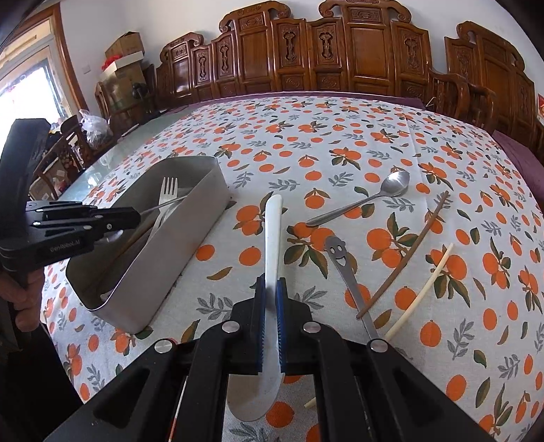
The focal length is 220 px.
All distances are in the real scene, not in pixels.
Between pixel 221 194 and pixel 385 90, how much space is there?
3.801 ft

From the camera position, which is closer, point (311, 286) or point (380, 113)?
point (311, 286)

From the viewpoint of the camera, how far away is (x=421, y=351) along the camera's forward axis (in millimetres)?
106

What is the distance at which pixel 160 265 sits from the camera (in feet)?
0.55

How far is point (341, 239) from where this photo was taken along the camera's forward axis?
0.19 meters

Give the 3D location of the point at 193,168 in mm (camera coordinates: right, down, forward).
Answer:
(-103, -70, 268)

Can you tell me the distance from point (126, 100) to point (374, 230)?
2111mm

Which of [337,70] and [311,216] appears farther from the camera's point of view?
[337,70]

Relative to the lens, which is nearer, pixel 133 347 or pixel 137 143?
pixel 133 347

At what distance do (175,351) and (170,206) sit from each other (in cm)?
21.2

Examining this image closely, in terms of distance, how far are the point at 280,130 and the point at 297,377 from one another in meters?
0.40

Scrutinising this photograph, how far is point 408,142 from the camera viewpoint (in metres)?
0.31

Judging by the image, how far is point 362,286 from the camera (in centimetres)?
15.6

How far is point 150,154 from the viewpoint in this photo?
46.8 cm

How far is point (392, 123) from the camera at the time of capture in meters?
0.37

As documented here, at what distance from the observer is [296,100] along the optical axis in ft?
1.83

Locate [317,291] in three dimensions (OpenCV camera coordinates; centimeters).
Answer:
(3.6, 5.5, 16.1)

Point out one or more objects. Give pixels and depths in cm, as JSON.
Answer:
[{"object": "pale chopstick", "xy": [425, 289], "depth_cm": 13.9}, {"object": "metal spoon", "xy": [363, 202], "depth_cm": 22.0}, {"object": "smiley-handled metal utensil", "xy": [345, 272], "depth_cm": 16.8}, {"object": "tray", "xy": [188, 234], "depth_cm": 19.7}, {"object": "brown chopstick", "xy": [408, 255], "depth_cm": 16.5}, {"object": "white plastic spoon", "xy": [272, 237], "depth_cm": 14.5}]
